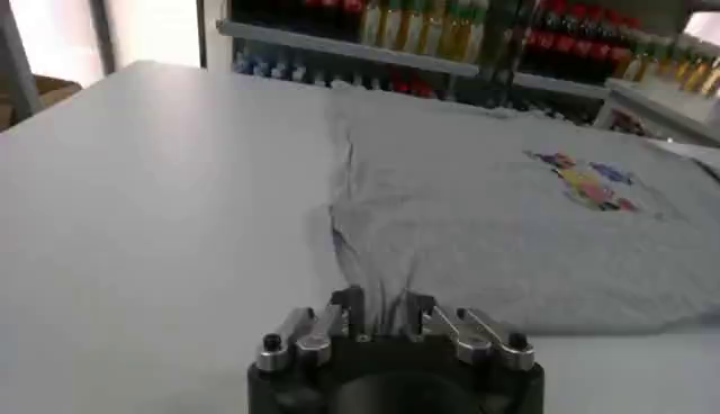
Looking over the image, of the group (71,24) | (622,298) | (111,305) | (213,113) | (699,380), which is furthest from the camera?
(71,24)

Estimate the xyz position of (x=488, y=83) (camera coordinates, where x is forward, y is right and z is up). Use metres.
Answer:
(1.277, 0.441, 0.443)

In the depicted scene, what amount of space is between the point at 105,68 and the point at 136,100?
1.85 meters

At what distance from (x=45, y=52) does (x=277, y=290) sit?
231.0 centimetres

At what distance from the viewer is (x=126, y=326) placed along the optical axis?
17.7cm

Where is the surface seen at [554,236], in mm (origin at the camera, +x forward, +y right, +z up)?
(305, 159, -20)

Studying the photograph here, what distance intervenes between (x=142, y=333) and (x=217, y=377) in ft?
0.14

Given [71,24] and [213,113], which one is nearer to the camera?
[213,113]

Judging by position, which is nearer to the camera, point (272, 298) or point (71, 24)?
point (272, 298)

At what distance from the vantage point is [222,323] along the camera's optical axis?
0.615 ft

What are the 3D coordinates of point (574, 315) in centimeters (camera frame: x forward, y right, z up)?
(23.5, 13.6, -6.6)

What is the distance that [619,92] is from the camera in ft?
3.92

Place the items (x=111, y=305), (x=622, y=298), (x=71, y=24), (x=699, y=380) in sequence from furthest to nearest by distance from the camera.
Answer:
(x=71, y=24)
(x=622, y=298)
(x=699, y=380)
(x=111, y=305)

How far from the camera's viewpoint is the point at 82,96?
35.3cm

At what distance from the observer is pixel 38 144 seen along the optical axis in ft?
0.92

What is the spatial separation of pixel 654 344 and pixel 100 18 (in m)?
2.21

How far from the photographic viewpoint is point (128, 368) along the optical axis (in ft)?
0.53

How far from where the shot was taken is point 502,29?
1.19 m

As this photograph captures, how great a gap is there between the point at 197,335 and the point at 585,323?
229mm

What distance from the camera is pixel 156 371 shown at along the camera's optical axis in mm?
163

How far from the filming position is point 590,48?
48.99 inches

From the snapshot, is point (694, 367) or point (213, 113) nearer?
point (694, 367)

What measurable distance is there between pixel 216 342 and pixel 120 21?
208.2cm
